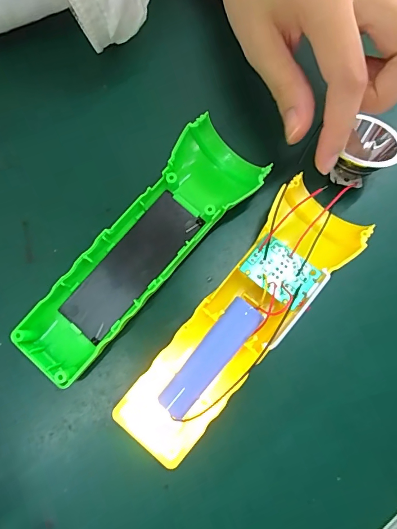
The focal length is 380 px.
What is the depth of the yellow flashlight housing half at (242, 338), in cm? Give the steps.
Edges: (349, 186), (131, 437)
Actual span ≈ 17.5 cm
Apparent span = √((349 − 131)² + (437 − 186)²) = 332 px
Distance from the camera = focal length × actual span ÷ apparent span = 380 × 17.5 ÷ 332 = 20.0 cm
